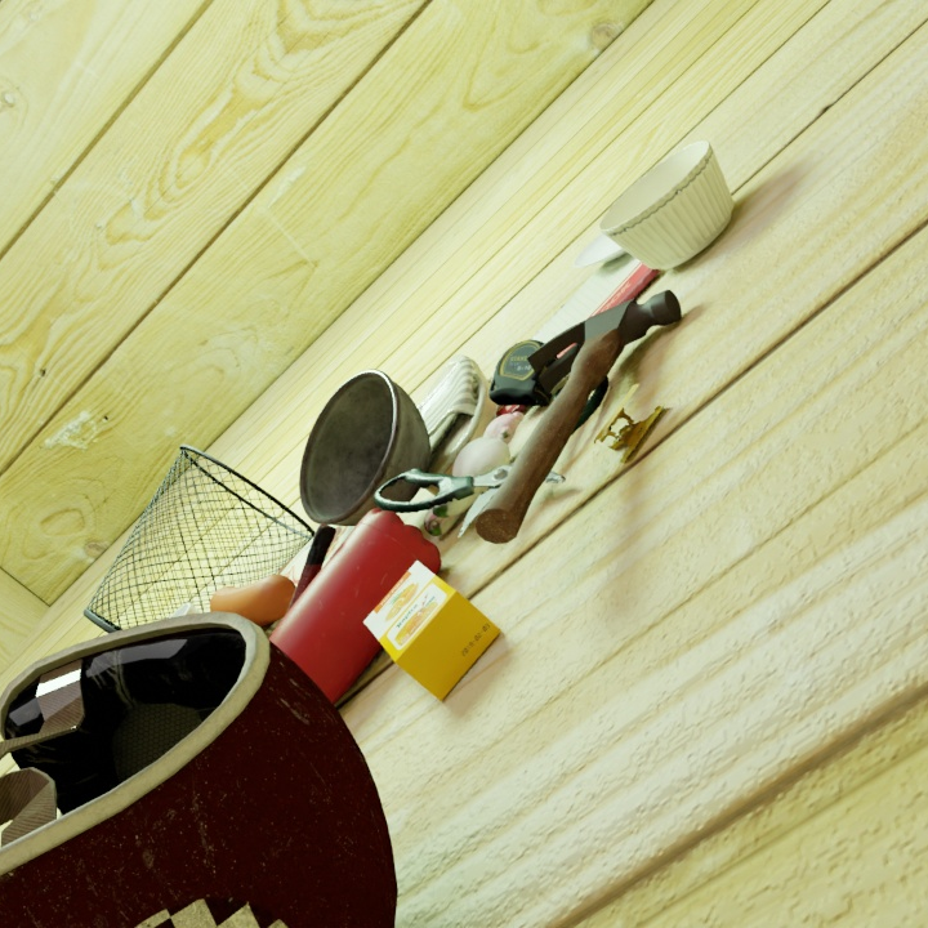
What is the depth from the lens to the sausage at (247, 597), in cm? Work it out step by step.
Edge pixels: (210, 609), (295, 585)
Real size across the line of sight ≈ 7.9 cm
Apparent size = sqrt((295 - 210)^2 + (609 - 585)^2) = 88 px
Focal length ≈ 1180 px
Depth = focal length * real size / apparent size = 1180 * 7.9 / 88 = 105.9 cm
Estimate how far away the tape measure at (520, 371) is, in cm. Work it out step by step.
Edge pixels: (525, 340), (524, 407)
Real size across the line of sight ≈ 6.0 cm
Apparent size = sqrt((525 - 524)^2 + (407 - 340)^2) = 67 px
Depth = focal length * real size / apparent size = 1180 * 6.0 / 67 = 105.7 cm
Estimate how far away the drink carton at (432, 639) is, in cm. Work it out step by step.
Edge pixels: (387, 592), (472, 666)
Real size across the line of sight ≈ 7.6 cm
Apparent size = sqrt((472 - 387)^2 + (666 - 592)^2) = 113 px
Depth = focal length * real size / apparent size = 1180 * 7.6 / 113 = 79.4 cm
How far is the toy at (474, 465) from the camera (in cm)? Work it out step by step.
Edge pixels: (520, 410), (425, 532)
Real size across the line of sight ≈ 12.7 cm
Apparent size = sqrt((520 - 425)^2 + (532 - 410)^2) = 155 px
Depth = focal length * real size / apparent size = 1180 * 12.7 / 155 = 96.7 cm
